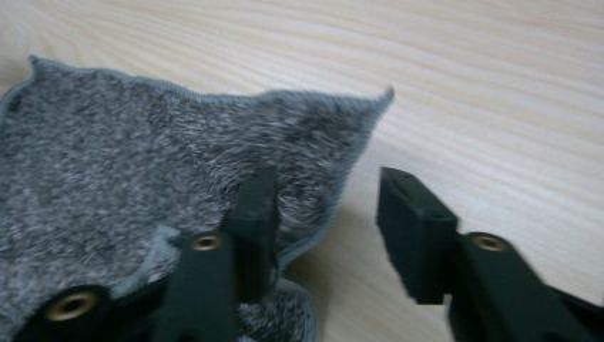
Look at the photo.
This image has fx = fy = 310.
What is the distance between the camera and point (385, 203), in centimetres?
9.3 cm
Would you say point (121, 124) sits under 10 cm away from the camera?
no
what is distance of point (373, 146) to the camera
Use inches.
6.9 in
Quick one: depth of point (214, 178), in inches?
6.9 in
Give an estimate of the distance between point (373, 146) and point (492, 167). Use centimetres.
6.1 cm
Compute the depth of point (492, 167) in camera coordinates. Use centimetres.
15.9 cm
